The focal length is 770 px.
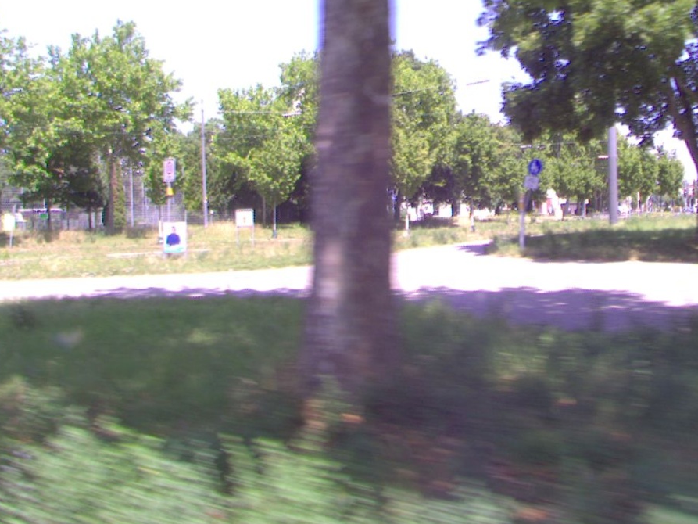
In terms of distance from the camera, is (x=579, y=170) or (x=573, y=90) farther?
(x=579, y=170)

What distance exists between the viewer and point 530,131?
23152 mm

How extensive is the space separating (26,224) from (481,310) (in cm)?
5291

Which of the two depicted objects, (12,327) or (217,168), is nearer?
(12,327)

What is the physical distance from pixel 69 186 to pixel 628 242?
152 ft

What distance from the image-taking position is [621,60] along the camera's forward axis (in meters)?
18.7

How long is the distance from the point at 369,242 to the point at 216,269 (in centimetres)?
1723

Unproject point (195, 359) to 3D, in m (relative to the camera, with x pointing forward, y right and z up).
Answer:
(7.90, -1.47, -0.91)

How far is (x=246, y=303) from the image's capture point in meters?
13.3

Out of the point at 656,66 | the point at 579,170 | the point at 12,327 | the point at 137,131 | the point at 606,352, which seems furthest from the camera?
the point at 579,170

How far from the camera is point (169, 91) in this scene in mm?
51776

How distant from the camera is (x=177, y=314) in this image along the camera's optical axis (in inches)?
460

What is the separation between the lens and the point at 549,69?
21.6m

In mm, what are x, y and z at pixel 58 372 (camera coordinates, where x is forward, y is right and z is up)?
(7523, -2615, -960)

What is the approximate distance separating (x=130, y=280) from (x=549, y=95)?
11990mm

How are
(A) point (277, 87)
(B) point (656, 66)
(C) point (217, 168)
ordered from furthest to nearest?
(C) point (217, 168)
(A) point (277, 87)
(B) point (656, 66)

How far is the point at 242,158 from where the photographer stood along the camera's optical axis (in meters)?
58.6

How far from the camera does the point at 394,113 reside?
4972mm

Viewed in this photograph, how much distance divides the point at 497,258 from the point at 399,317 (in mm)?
17782

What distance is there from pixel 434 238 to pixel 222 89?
108 ft

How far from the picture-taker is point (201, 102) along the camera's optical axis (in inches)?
2077

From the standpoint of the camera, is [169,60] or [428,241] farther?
[169,60]

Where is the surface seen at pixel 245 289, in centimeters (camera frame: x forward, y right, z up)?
(1713, -218, -56)
